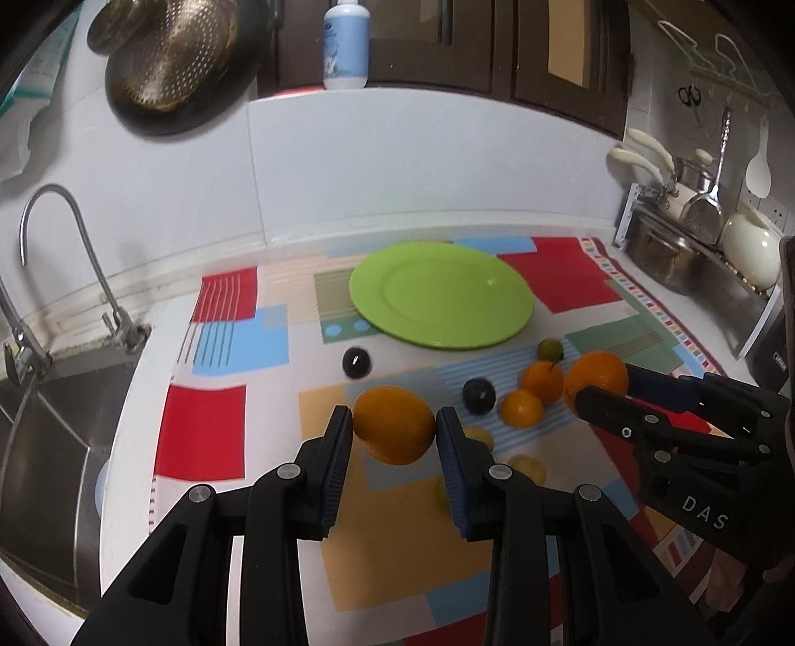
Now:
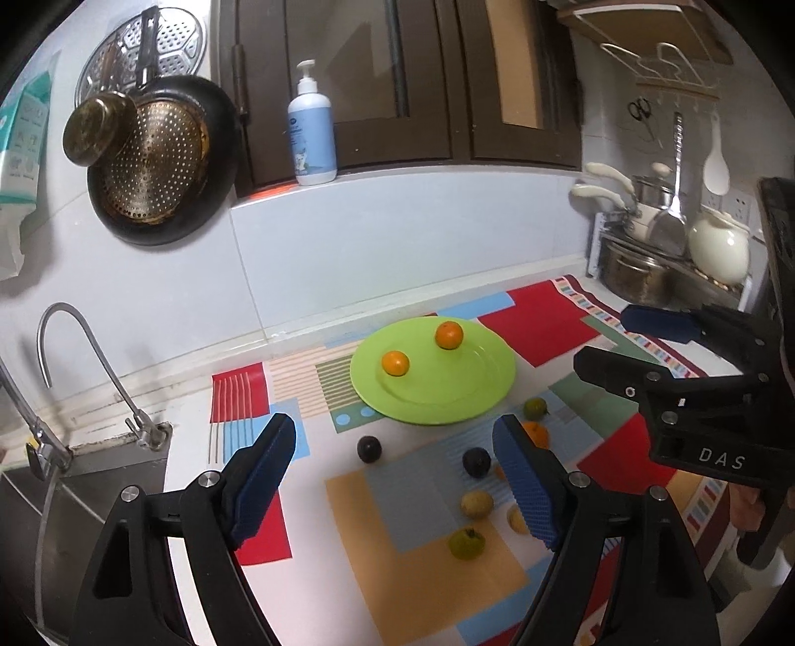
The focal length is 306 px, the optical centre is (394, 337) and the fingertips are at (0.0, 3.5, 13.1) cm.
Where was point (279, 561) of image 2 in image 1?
[229, 480]
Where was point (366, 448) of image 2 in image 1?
[353, 362]
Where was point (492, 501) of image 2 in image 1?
[492, 445]
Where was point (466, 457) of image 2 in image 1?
[468, 389]
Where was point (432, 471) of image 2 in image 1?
[425, 398]
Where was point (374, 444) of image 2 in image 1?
[362, 358]
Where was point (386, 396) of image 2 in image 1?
[386, 311]
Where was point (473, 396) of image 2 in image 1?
[483, 327]
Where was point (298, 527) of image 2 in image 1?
[258, 442]
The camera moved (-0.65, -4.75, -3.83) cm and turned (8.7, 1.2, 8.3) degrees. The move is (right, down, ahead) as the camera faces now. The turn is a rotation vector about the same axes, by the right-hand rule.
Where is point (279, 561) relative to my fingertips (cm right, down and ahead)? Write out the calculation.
Match in image 1: (229, 480)
Lens distortion: too large to triangulate
Depth by eye: about 20.3 cm
Right of the camera: about -10.1 cm
Down from the camera: about 19.9 cm
From the fingertips = (right, down, depth) - fingertips = (-10.1, 19.9, 20.3) - (0.0, 3.5, 13.1) = (-10.1, 16.4, 7.2) cm
Between the fingers? no
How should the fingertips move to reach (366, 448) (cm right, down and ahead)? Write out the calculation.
Match in image 1: (353, 362)
Lens distortion: too large to triangulate
Depth by eye: about 28.8 cm
Right of the camera: about -2.7 cm
Down from the camera: about 11.1 cm
From the fingertips = (right, down, depth) - fingertips = (-2.7, 11.1, 28.8) - (0.0, 3.5, 13.1) = (-2.7, 7.6, 15.7) cm
Between the fingers? no
